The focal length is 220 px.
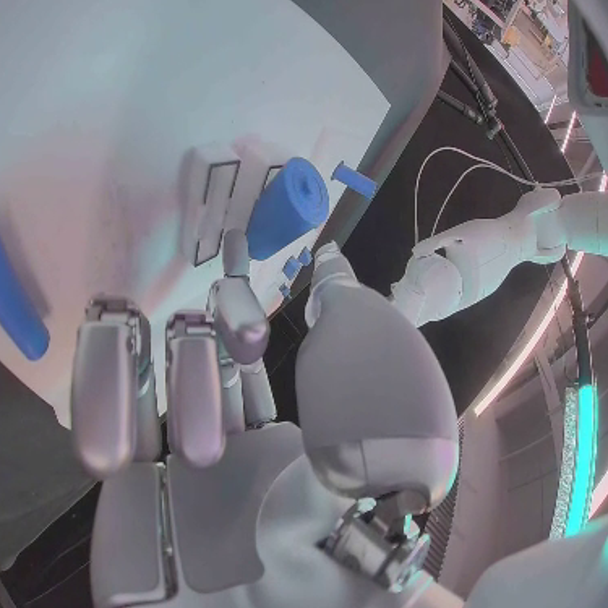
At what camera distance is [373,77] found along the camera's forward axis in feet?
0.525

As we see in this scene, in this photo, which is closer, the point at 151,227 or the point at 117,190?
the point at 117,190

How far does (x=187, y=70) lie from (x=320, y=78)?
0.092m

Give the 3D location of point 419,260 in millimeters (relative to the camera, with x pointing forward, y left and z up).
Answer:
(341, -195, 57)

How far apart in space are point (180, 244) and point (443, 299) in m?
0.366

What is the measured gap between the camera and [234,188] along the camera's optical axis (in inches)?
4.08

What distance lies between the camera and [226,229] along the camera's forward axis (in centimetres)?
12.0

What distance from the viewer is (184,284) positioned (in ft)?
0.440

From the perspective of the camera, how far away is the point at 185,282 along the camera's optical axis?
0.443 feet

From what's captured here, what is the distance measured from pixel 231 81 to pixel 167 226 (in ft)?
0.205

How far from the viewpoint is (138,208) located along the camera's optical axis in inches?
2.82

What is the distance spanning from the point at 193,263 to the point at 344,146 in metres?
0.184

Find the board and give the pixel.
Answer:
(93, 104)

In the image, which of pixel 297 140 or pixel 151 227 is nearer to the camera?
pixel 151 227

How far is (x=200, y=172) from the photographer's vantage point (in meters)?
0.083

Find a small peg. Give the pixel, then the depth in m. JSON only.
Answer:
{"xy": [355, 179], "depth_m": 0.211}

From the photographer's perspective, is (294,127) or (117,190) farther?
(294,127)

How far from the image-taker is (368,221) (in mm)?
727

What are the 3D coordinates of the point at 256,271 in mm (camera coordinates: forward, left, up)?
(237, 52, 29)
